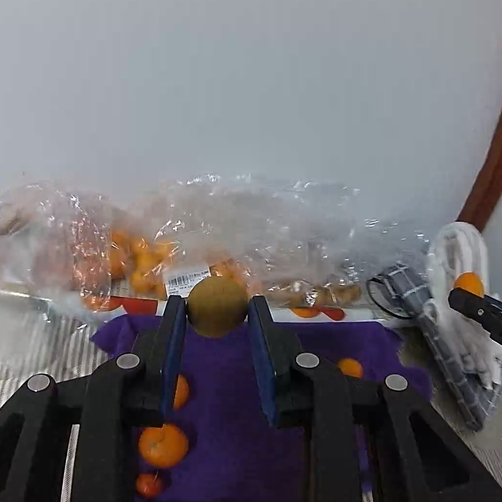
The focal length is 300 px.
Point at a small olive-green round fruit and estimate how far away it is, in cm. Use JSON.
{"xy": [217, 307], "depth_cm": 12.0}
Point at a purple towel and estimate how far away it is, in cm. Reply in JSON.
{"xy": [231, 449], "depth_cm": 21.9}
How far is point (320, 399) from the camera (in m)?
0.062
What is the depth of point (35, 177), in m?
0.349
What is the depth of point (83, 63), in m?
0.282
